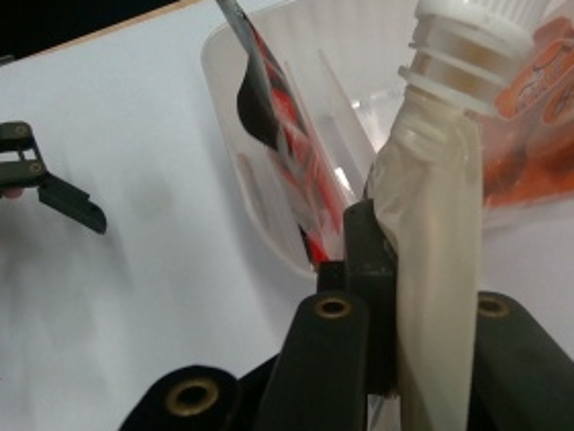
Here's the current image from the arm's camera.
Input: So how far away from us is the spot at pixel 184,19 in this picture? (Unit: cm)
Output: approx. 40.1 cm
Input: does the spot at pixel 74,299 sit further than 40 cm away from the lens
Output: no
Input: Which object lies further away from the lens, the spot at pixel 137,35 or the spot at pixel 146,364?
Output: the spot at pixel 137,35
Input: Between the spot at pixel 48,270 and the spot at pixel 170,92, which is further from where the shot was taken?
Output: the spot at pixel 170,92
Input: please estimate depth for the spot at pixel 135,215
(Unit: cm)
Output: approx. 31.4 cm
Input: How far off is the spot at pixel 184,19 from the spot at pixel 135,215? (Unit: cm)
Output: approx. 19.3 cm
